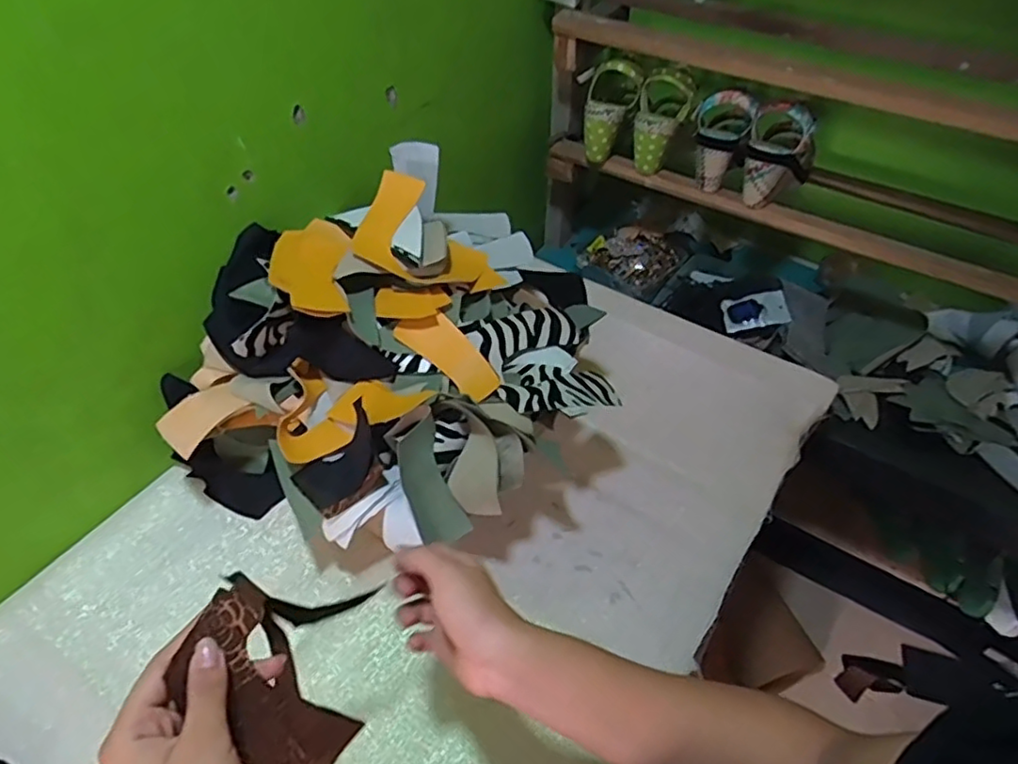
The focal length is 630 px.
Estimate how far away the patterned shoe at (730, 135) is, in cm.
92.5
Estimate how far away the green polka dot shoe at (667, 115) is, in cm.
96.2
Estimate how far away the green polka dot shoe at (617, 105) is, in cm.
97.7
